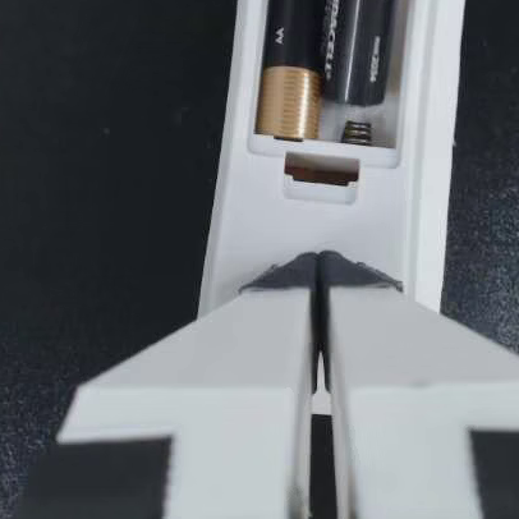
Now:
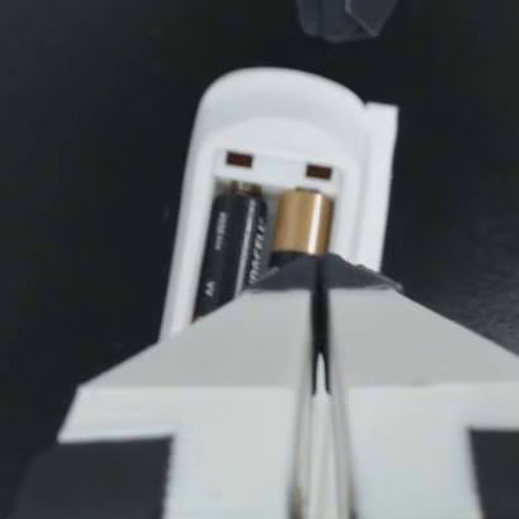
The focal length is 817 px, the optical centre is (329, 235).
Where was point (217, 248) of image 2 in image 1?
out of view
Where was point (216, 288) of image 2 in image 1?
[286, 34]
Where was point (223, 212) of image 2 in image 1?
out of view
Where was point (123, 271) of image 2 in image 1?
[181, 34]
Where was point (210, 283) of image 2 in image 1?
[279, 30]
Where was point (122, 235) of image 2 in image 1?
out of view
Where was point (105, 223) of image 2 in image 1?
out of view
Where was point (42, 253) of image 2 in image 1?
[93, 17]
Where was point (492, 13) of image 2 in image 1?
out of view
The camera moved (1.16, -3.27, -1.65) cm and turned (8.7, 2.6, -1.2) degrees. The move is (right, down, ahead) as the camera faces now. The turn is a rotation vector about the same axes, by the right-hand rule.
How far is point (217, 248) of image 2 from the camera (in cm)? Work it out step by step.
In image 1: out of view, so can't triangulate
Estimated depth ≈ 21.9 cm
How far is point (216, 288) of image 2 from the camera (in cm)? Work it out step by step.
In image 1: (286, 34)
Lens distortion: small
With the camera's turn undone = (286, 34) rotated by (-8.7, -2.6, 1.2) degrees = (253, 160)
Shift in y = 160 - 288 = -128 px
Pixels from centre = 160 - 235 = -75 px
Depth = (focal length · move down - pixels from centre · move ahead) / shift = (817 · (-3.27) - (-75) · (-1.65)) / (-128) = (-2671.59 - 123.75) / (-128) = -2795.34 / (-128) = 21.8 cm
